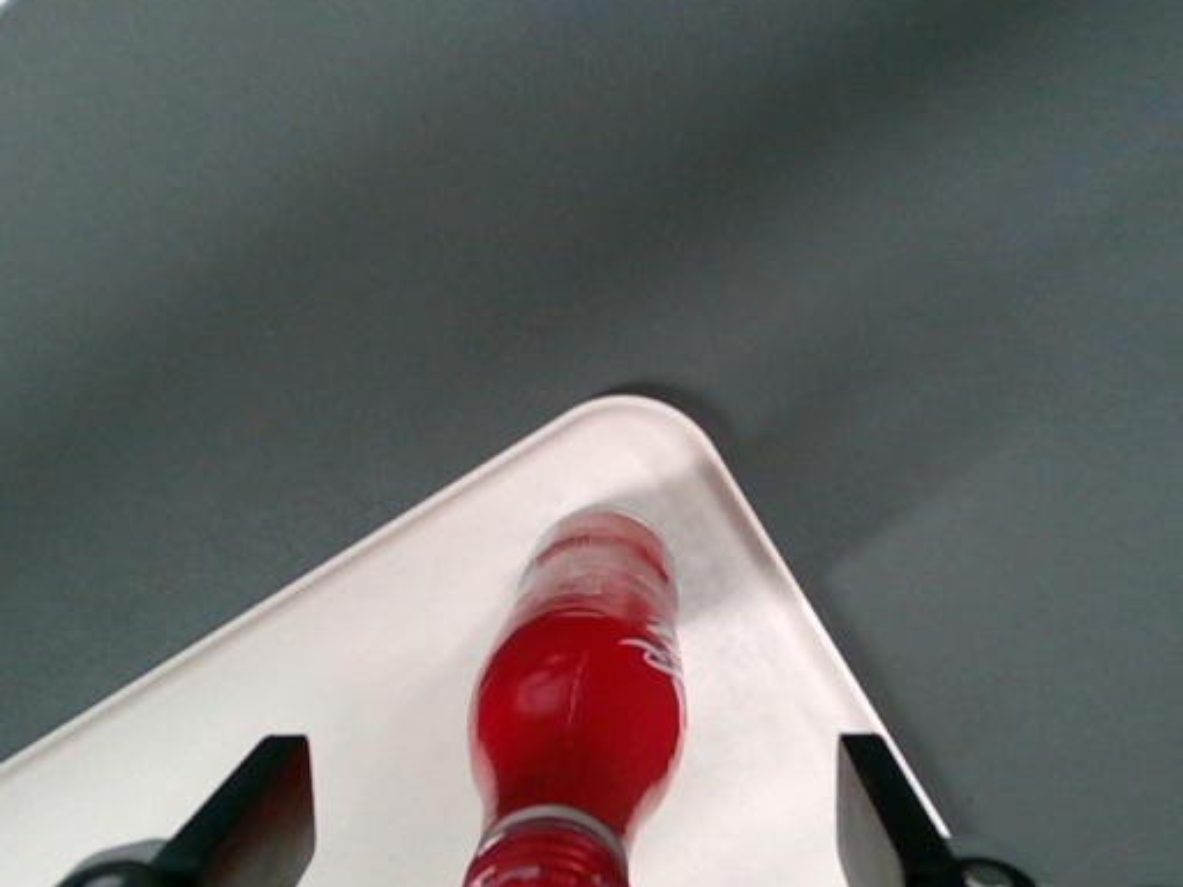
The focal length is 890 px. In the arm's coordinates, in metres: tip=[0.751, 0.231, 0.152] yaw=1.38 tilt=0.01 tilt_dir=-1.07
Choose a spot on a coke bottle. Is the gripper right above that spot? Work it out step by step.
Coke bottle: pixel (574, 738)
Spot straight below the gripper: (576, 680)
Gap right in the image ≈ 0.001 m
Gap up in the image ≈ -0.008 m
Image right, in the arm's axes = (cos(yaw), sin(yaw)) = (cos(1.38), sin(1.38)) = (0.190, 0.982)
Image up, in the arm's axes = (-sin(yaw), cos(yaw)) = (-0.982, 0.190)
Move = gap right · image right + gap up · image up = 0.001 · (0.190, 0.982) + (-0.008) · (-0.982, 0.190) = (0.008, -0.001) m
Goal = tip + move = (0.751, 0.231) + (0.008, -0.001) = (0.759, 0.230) m
Length of the move = √(0.008² + (-0.001)²) = 0.008 m
Lined up (within 0.02 m)? 0.008 < 0.02, so yes
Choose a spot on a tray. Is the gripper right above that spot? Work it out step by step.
Tray: pixel (384, 770)
Spot straight below the gripper: (576, 680)
Gap right in the image ≈ -0.080 m
Gap up in the image ≈ -0.086 m
Image right, in the arm's axes = (cos(yaw), sin(yaw)) = (cos(1.38), sin(1.38)) = (0.190, 0.982)
Image up, in the arm's axes = (-sin(yaw), cos(yaw)) = (-0.982, 0.190)
Move = gap right · image right + gap up · image up = -0.080 · (0.190, 0.982) + (-0.086) · (-0.982, 0.190) = (0.069, -0.095) m
Goal = tip + move = (0.751, 0.231) + (0.069, -0.095) = (0.820, 0.136) m
Length of the move = √(0.069² + (-0.095)²) = 0.117 m
Lined up (within 0.02 m)? 0.117 ≥ 0.02, so no
